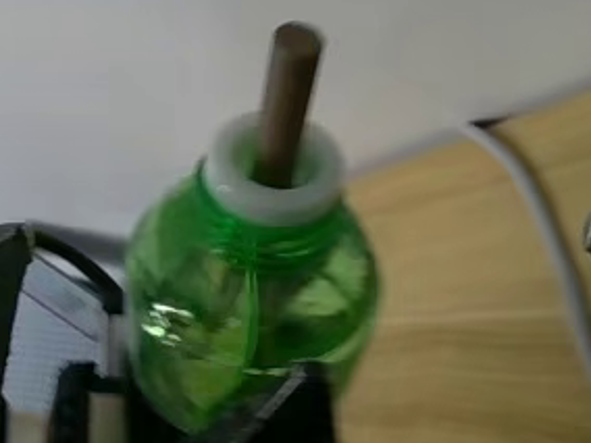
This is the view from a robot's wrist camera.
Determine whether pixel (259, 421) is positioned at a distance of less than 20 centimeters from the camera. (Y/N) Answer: Y
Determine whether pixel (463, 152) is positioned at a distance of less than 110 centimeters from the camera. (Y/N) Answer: Y
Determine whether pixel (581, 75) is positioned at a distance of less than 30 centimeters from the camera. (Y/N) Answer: N
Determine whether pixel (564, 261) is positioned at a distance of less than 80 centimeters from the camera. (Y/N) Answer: Y
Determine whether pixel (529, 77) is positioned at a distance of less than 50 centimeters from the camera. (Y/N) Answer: Y
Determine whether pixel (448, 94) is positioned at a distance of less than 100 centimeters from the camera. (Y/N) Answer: Y
